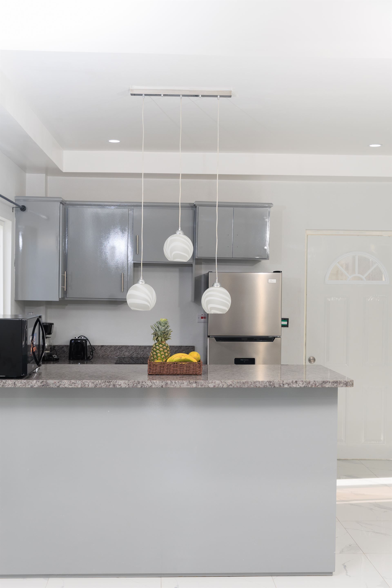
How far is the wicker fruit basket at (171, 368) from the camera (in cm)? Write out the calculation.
Edges: (147, 367), (202, 367)
Real span: about 29.4 cm
Apparent span = 202 - 147 = 55 px
Focal length: about 460 px
Distance from the camera = focal length * real span / apparent span = 460 * 29.4 / 55 = 245.9 cm
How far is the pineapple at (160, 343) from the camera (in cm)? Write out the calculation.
Edges: (161, 318), (159, 362)
Real span: about 24.3 cm
Apparent span = sqrt((161 - 159)^2 + (362 - 318)^2) = 44 px
Distance from the camera = focal length * real span / apparent span = 460 * 24.3 / 44 = 254.0 cm
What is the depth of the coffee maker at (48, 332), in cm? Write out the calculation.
Edges: (50, 322), (50, 361)
Real span: about 35.5 cm
Apparent span = 361 - 322 = 39 px
Distance from the camera = focal length * real span / apparent span = 460 * 35.5 / 39 = 418.7 cm
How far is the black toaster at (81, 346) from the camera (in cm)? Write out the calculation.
Edges: (68, 350), (94, 350)
Real span: about 22.9 cm
Apparent span = 94 - 68 = 26 px
Distance from the camera = focal length * real span / apparent span = 460 * 22.9 / 26 = 405.2 cm
